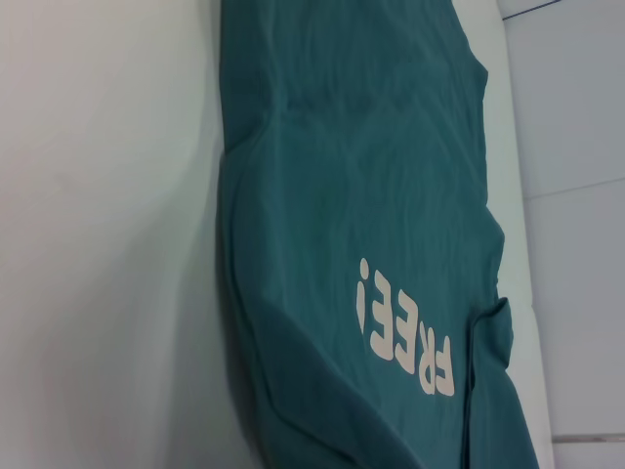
(1) Which is closer to the camera if you compare pixel x=82, y=101 and the shirt @ x=361, y=224?
Solution: pixel x=82, y=101
(2) Give the depth of pixel x=312, y=276 relative to the camera. Answer in millimetres. Number only.
Solution: 294
(3) How far would I have to move to get from the shirt @ x=361, y=224 to pixel x=82, y=101 in a straight line? Answer in millimetres. Number only.
Solution: 207
(4) Please compute the straight-line distance between pixel x=312, y=276 and pixel x=355, y=304. Answer in millimetres. Number only.
Solution: 56
(5) What depth would a depth sensor at the camera report for pixel x=498, y=418? Answer in millimetres. Number only.
Solution: 532
(6) I need to know which of pixel x=511, y=99 and pixel x=201, y=228 is farther from the camera.
Solution: pixel x=511, y=99
(7) Could you estimate how far pixel x=100, y=45 is from the camera? Answer in millimetres. Number only.
Solution: 204
